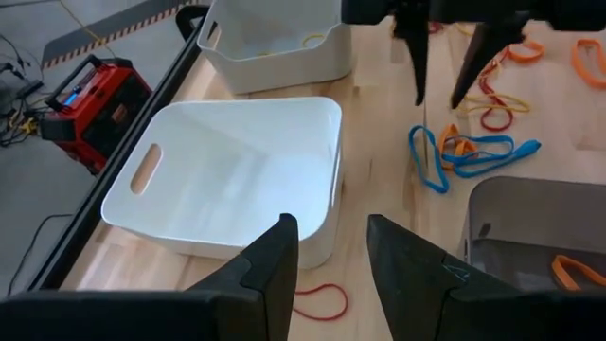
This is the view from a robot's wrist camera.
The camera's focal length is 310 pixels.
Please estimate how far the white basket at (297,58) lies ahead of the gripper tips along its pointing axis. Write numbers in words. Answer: Thirty-one centimetres
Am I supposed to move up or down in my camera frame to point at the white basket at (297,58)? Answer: Up
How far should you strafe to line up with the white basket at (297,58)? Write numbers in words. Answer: Two centimetres left
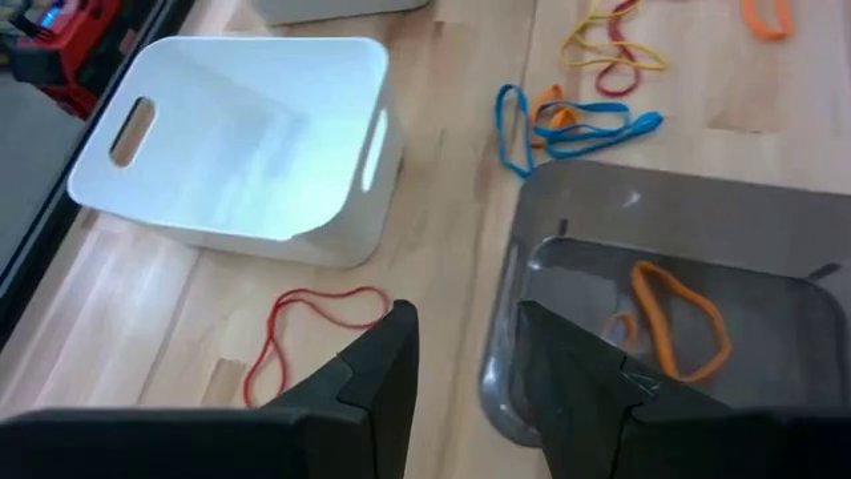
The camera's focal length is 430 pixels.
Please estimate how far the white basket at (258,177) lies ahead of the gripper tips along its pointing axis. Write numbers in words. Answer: Twenty-five centimetres
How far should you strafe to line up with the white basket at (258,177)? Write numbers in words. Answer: Fifteen centimetres left
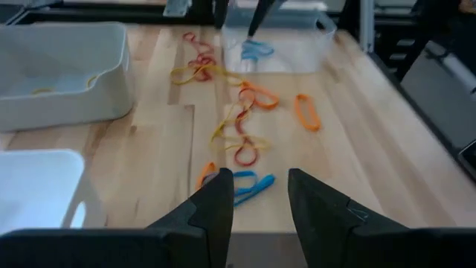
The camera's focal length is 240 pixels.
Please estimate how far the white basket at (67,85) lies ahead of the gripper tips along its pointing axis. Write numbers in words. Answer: Twenty-nine centimetres
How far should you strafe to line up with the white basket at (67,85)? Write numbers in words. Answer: Twenty-nine centimetres left
